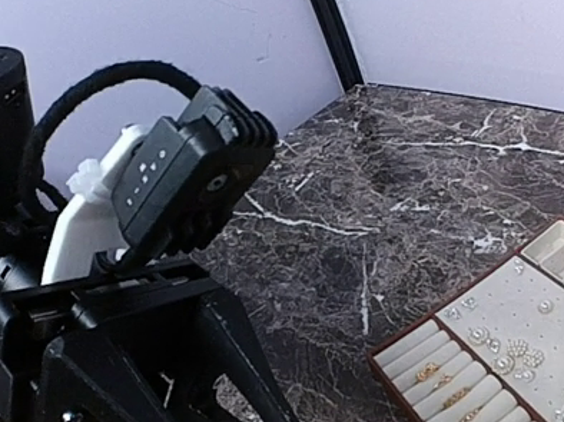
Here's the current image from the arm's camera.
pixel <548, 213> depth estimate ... 0.422 meters
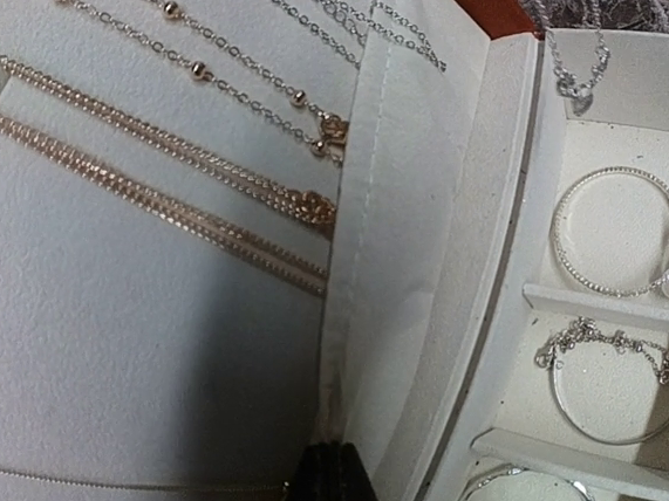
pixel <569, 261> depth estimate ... 0.144 meters
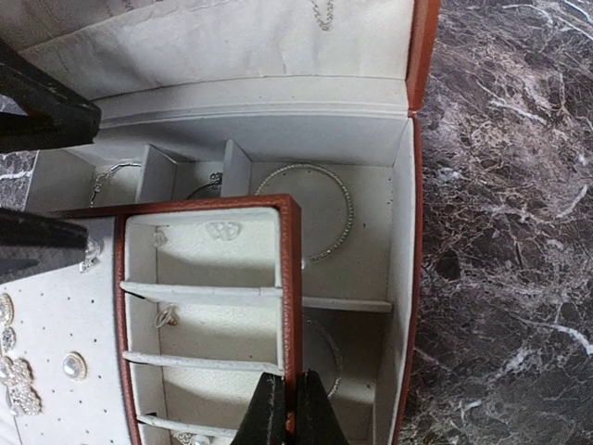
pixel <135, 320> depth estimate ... 0.098 meters
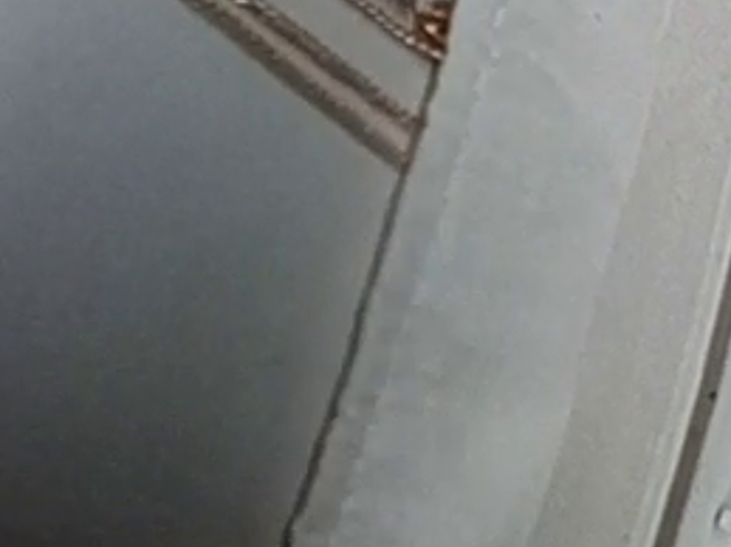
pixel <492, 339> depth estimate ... 0.129 meters
